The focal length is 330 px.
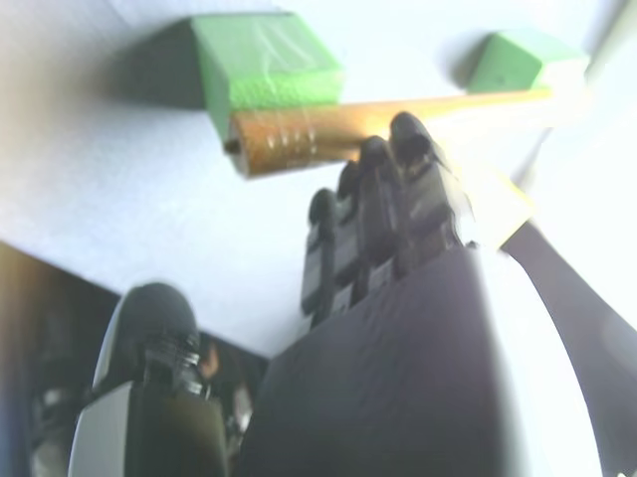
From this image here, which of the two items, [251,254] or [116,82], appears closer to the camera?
[116,82]

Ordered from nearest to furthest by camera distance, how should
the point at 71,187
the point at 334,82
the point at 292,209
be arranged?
1. the point at 334,82
2. the point at 71,187
3. the point at 292,209

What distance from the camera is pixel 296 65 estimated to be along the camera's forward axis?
13.0cm

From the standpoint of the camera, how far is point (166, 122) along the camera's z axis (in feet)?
0.618

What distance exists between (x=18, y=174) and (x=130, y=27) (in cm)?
10.2

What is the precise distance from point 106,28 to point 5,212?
0.124 m

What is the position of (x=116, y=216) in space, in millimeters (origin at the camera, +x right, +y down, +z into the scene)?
(-151, -25, 220)

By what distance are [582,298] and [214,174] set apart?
0.550m

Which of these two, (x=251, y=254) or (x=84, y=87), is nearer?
(x=84, y=87)

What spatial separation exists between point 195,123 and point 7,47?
8.4cm

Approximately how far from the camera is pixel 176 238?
0.259 metres

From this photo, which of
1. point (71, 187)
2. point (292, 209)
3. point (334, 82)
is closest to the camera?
point (334, 82)

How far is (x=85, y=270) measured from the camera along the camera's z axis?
243mm

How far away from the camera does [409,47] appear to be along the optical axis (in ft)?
0.722

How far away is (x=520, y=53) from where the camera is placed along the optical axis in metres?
0.227

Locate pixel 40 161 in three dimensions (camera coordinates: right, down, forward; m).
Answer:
(-0.162, -0.050, 0.173)

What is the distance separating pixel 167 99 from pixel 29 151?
0.247ft

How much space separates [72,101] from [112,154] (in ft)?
0.111

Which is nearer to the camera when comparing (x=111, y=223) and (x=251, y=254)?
(x=111, y=223)

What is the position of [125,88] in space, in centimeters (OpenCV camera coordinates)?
(-11.0, -8.5, 16.6)

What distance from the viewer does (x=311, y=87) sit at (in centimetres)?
13.1

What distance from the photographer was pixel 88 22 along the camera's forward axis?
14.0 cm

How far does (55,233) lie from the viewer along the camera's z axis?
0.209 m
